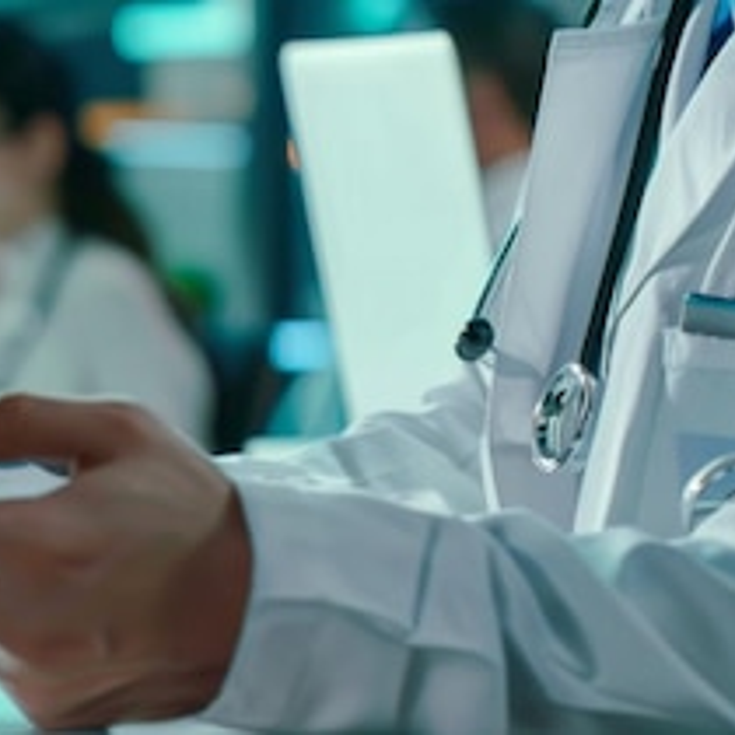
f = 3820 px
Q1. As seen in the photo, which lies farther from the camera: the laptop at <390, 208> or the blurred person in background at <36, 246>?
1. the blurred person in background
2. the laptop
A1. 1

